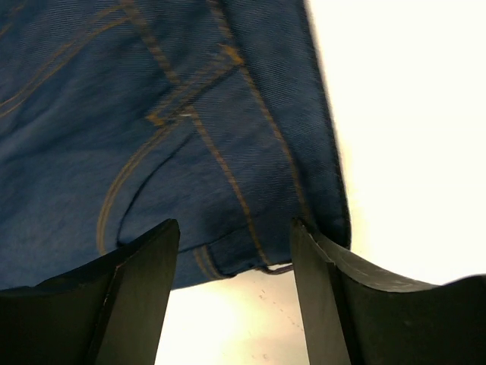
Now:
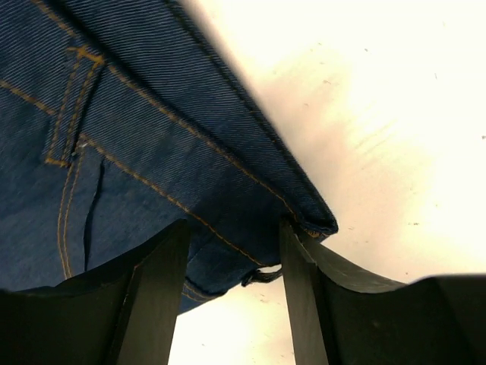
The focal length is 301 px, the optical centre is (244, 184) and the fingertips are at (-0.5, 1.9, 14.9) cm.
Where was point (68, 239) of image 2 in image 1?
[123, 187]
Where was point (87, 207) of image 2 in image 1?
[155, 165]
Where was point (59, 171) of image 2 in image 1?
[151, 128]
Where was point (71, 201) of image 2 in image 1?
[144, 155]
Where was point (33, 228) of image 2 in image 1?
[95, 168]
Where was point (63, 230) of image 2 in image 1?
[123, 178]
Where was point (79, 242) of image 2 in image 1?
[131, 192]
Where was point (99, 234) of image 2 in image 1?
[149, 192]
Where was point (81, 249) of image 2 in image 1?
[129, 199]
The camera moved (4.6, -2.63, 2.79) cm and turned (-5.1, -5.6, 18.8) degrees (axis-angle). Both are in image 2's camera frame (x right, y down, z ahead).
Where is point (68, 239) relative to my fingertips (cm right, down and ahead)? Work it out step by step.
Same point in image 1: (123, 187)
Lens distortion: small
Without the rotation = (123, 187) rotated by (5.1, 5.6, -18.8) degrees = (159, 194)
Disparity in x = 159 − 68 = 91 px
Pixels from centre = 159 − 244 = -85 px
Depth = (focal length × move right − pixels from centre × move ahead) ÷ disparity = (301 × 4.6 − (-85) × 2.79) ÷ 91 = (1384.6 − (-237.15)) ÷ 91 = 1621.75 ÷ 91 = 17.8 cm
Right of the camera = (x − centre x) × depth ÷ focal length = (68 − 244) × 17.8 ÷ 301 = -10.4 cm
Down from the camera = (y − centre y) × depth ÷ focal length = (239 − 184) × 17.8 ÷ 301 = 3.3 cm
Offset = (right, down, depth) − fingertips = (-10.4, 3.3, 17.8) − (-0.5, 1.9, 14.9) = (-9.9, 1.4, 2.9) cm
Between the fingers? no
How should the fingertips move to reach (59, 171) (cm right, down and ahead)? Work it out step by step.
Same point in image 1: (151, 128)
Lens distortion: small
Without the rotation = (151, 128) rotated by (5.1, 5.6, -18.8) degrees = (164, 130)
Disparity in x = 164 − 59 = 105 px
Pixels from centre = 164 − 244 = -80 px
Depth = (focal length × move right − pixels from centre × move ahead) ÷ disparity = (301 × 4.6 − (-80) × 2.79) ÷ 105 = (1384.6 − (-223.2)) ÷ 105 = 1607.8 ÷ 105 = 15.3 cm
Right of the camera = (x − centre x) × depth ÷ focal length = (59 − 244) × 15.3 ÷ 301 = -9.4 cm
Down from the camera = (y − centre y) × depth ÷ focal length = (171 − 184) × 15.3 ÷ 301 = -0.7 cm
Offset = (right, down, depth) − fingertips = (-9.4, -0.7, 15.3) − (-0.5, 1.9, 14.9) = (-8.9, -2.6, 0.4) cm
Between the fingers? no
